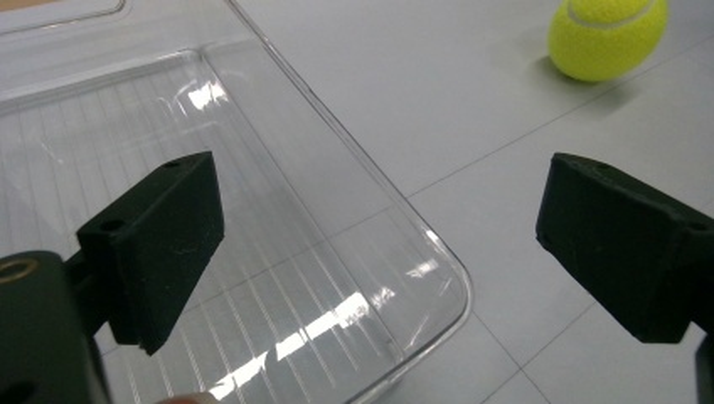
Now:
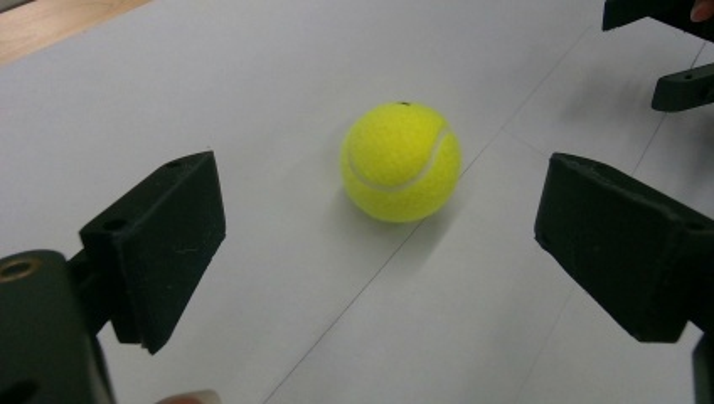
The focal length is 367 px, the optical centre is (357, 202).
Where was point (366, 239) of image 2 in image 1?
[558, 92]
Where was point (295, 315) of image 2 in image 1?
[503, 119]
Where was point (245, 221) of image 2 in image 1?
[460, 62]
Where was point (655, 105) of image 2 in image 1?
out of view
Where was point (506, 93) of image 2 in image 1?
[684, 33]
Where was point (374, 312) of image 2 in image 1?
[567, 132]
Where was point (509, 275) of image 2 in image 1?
[689, 139]
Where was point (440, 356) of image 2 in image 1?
[625, 169]
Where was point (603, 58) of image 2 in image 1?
out of view
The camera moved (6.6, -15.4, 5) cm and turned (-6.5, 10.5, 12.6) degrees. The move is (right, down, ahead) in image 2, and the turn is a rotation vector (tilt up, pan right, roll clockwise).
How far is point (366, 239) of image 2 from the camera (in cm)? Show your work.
In image 1: (558, 92)
Lens distortion: small
Without the rotation = (558, 92) rotated by (6.5, -10.5, -12.6) degrees = (454, 21)
Disparity in y = 21 - 239 = -218 px
Pixels from centre = 21 - 202 = -181 px
Depth = (focal length * move down - pixels from centre * move ahead) / disparity = (367 * (-15.4) - (-181) * 5) / (-218) = (-5651.8 - (-905)) / (-218) = -4746.8 / (-218) = 21.8 cm
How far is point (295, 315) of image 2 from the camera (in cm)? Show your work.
In image 1: (503, 119)
Lens distortion: small
Without the rotation = (503, 119) rotated by (6.5, -10.5, -12.6) degrees = (408, 57)
Disparity in y = 57 - 315 = -258 px
Pixels from centre = 57 - 202 = -145 px
Depth = (focal length * move down - pixels from centre * move ahead) / disparity = (367 * (-15.4) - (-145) * 5) / (-258) = (-5651.8 - (-725)) / (-258) = -4926.8 / (-258) = 19.1 cm
